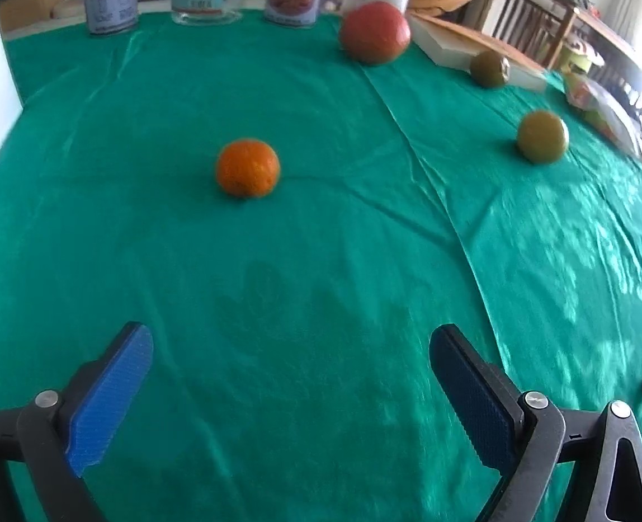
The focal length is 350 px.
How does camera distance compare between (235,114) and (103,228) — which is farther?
(235,114)

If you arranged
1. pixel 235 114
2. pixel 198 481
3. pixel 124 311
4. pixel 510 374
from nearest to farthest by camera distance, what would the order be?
1. pixel 198 481
2. pixel 124 311
3. pixel 510 374
4. pixel 235 114

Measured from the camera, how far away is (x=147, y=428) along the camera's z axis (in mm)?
109

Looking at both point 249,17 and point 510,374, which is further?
point 249,17

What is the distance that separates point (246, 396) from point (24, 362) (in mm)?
101

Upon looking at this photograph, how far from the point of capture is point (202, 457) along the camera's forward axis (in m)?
0.11

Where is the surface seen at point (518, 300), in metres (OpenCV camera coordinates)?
(0.116, 0.025, 0.177)

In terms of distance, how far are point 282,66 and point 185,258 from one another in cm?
20.4

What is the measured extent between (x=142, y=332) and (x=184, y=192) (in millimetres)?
92

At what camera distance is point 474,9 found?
173.3 centimetres

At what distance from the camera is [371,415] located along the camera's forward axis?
0.428 feet

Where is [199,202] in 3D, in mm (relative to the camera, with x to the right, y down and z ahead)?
(-63, -30, 170)

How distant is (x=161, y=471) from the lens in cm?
10.1

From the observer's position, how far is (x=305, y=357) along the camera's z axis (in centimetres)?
13.9

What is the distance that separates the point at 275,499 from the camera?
0.347 ft

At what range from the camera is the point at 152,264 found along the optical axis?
0.478 ft

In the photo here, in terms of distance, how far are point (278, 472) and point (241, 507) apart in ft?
0.07

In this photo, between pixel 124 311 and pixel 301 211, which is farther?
pixel 301 211

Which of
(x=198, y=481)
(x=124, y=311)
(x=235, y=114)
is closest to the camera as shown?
(x=198, y=481)

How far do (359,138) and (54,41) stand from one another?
1.221 ft

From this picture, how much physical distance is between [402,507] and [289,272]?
0.385ft

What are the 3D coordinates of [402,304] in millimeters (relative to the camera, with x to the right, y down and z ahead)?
(39, 21, 162)

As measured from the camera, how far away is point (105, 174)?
0.17 meters
